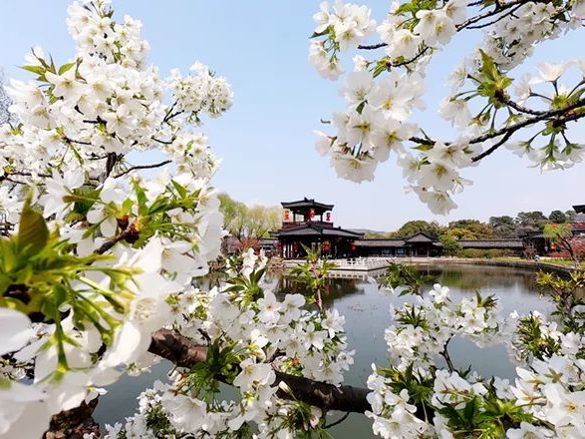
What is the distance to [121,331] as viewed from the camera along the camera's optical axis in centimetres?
44

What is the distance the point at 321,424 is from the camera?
1849 mm

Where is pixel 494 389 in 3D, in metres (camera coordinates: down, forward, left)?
(0.85, 1.66, -1.01)

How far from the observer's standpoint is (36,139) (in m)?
2.72

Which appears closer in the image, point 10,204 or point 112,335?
point 112,335

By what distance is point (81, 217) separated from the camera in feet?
2.78

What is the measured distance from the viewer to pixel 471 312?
261 cm

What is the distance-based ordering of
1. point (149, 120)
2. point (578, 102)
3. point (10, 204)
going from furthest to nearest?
point (149, 120) > point (10, 204) > point (578, 102)

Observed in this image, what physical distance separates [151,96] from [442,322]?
3.07m

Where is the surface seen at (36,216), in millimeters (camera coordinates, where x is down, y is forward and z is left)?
(-4, 419, 327)

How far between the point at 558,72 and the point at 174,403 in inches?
81.3

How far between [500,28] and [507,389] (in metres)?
2.05

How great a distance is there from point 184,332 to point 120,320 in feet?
5.78

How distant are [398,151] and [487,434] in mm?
1015

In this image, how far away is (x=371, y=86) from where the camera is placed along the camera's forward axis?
909 millimetres

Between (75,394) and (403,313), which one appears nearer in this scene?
(75,394)

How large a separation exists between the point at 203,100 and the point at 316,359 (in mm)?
3840

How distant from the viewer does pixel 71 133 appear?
2.31 meters

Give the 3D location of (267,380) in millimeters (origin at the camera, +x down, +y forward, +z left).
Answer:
(674, 1381, 104)

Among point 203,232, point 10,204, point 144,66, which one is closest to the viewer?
point 203,232

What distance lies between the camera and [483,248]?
1601 inches

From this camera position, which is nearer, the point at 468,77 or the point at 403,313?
the point at 468,77

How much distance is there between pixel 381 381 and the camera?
5.60 feet
